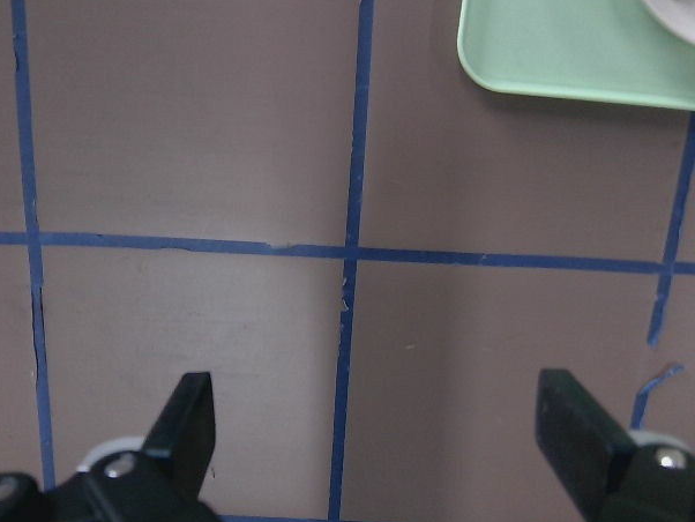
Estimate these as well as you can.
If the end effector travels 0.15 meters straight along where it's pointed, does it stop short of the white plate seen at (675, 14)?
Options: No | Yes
Yes

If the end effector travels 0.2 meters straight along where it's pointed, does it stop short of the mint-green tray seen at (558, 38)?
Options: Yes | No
Yes

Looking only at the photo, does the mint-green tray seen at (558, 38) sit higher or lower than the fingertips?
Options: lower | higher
higher

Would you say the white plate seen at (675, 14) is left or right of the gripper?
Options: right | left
right

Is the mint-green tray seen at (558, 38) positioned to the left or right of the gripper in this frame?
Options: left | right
right

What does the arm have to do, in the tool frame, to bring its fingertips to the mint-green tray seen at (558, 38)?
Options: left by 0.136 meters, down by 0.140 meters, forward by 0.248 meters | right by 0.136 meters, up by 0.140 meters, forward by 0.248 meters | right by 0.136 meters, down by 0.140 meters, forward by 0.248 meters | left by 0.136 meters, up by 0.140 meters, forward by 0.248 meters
right by 0.136 meters, up by 0.140 meters, forward by 0.248 meters

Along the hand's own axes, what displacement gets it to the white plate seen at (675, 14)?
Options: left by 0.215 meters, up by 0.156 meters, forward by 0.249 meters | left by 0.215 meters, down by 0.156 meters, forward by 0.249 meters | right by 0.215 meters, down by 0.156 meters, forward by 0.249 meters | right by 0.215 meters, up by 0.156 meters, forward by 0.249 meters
right by 0.215 meters, up by 0.156 meters, forward by 0.249 meters

